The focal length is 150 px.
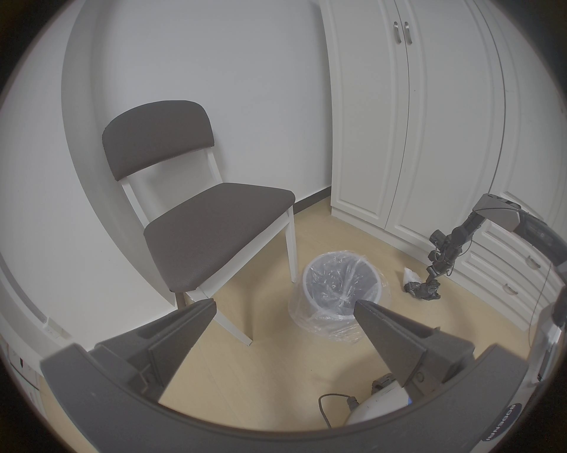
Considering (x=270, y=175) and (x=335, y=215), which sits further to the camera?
(x=335, y=215)

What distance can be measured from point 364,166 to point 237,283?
34.80 inches

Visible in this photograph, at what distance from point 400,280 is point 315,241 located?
1.675 ft

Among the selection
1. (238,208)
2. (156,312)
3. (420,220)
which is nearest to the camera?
(238,208)

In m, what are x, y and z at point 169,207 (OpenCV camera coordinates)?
(-0.526, -0.089, 0.598)

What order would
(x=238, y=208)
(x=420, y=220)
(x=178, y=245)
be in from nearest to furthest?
1. (x=178, y=245)
2. (x=238, y=208)
3. (x=420, y=220)

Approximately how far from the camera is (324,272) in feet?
1.558

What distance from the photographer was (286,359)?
1.398 ft

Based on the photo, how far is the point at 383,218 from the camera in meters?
0.755

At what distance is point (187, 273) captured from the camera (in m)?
0.228

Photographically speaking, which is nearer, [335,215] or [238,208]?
[238,208]

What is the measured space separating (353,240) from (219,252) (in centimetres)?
81.3

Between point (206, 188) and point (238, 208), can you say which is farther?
point (206, 188)

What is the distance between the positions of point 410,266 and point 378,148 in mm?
628

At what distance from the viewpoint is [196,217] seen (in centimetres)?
38.5

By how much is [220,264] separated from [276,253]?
0.606m

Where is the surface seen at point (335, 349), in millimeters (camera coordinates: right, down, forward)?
(181, 435, 431)

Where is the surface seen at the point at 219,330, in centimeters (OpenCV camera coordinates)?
(-26.4, 42.3, 52.1)

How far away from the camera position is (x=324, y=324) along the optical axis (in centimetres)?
33.0

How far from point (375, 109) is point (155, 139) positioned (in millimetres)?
870

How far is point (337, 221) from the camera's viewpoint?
104.4 cm

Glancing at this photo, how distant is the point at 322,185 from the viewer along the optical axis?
1.253 m

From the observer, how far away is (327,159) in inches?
45.75
